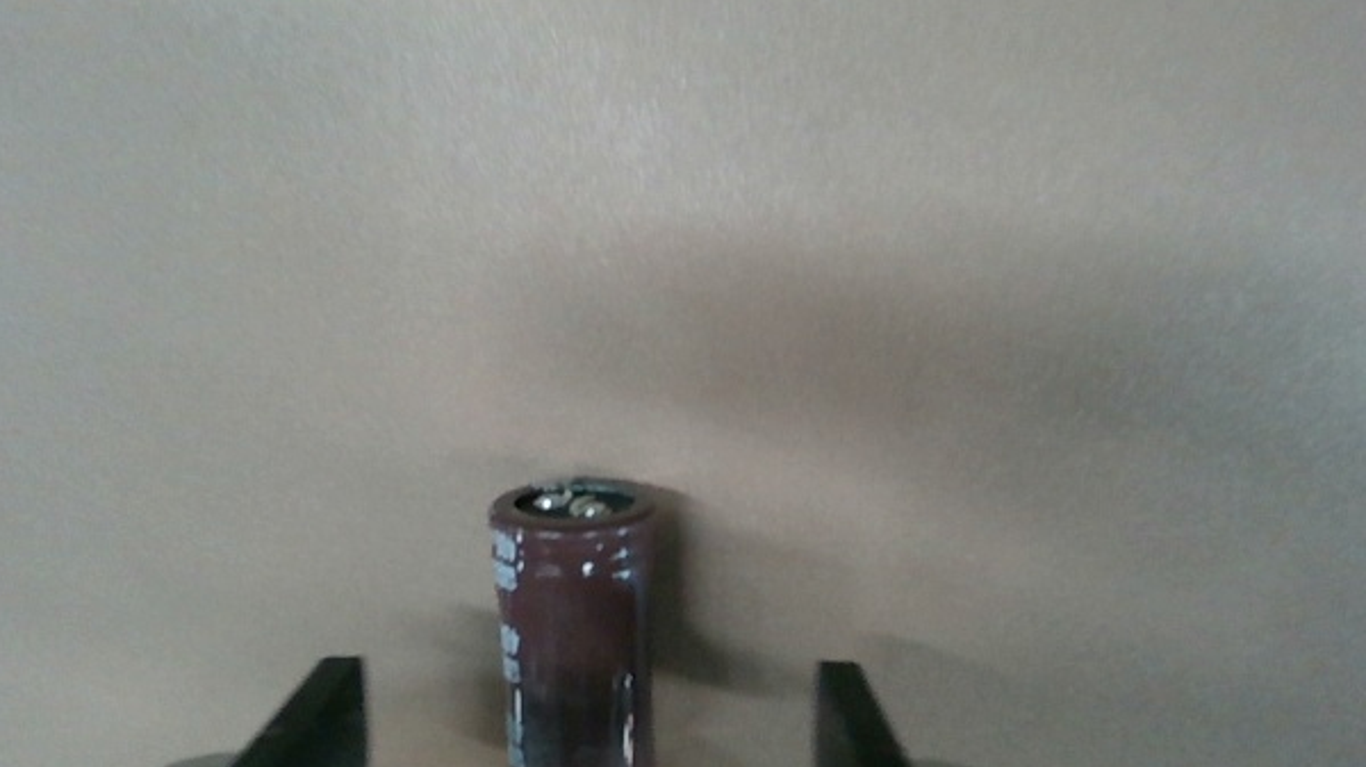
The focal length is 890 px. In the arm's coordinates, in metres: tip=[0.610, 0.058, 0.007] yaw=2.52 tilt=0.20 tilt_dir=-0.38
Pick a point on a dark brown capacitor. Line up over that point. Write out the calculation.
Dark brown capacitor: at (579, 663)
Where the gripper would land: (589, 718)
Offset right in the picture ≈ 0.002 m
Offset up in the picture ≈ 0.018 m
Picture right, in the arm's axes = (cos(yaw), sin(yaw)) = (cos(2.52), sin(2.52)) = (-0.813, 0.582)
Picture up, in the arm's axes = (-sin(yaw), cos(yaw)) = (-0.582, -0.813)
Move = offset right × picture right + offset up × picture up = 0.002 × (-0.813, 0.582) + 0.018 × (-0.582, -0.813) = (-0.012, -0.013) m
Target = tip + move = (0.610, 0.058) + (-0.012, -0.013) = (0.598, 0.045) m
Length of the move = √((-0.012)² + (-0.013)²) = 0.018 m
Lined up already (within 0.02 m)? 0.018 < 0.02, so yes
